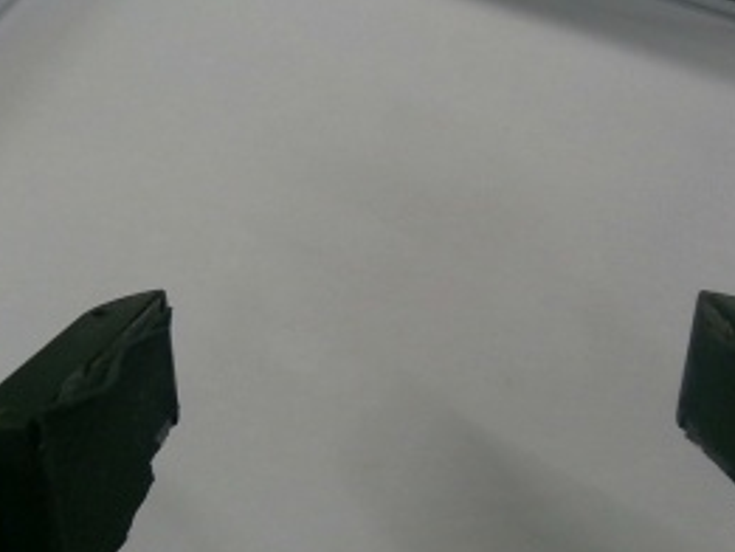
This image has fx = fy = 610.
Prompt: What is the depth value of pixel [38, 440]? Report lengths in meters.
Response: around 0.06 m

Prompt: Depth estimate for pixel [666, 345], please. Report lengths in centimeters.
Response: around 15 cm

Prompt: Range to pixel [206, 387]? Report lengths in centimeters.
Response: around 15 cm

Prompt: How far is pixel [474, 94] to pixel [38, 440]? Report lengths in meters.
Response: around 0.17 m

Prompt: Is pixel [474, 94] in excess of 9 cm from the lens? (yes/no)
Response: yes

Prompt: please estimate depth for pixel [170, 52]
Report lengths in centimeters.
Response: around 22 cm

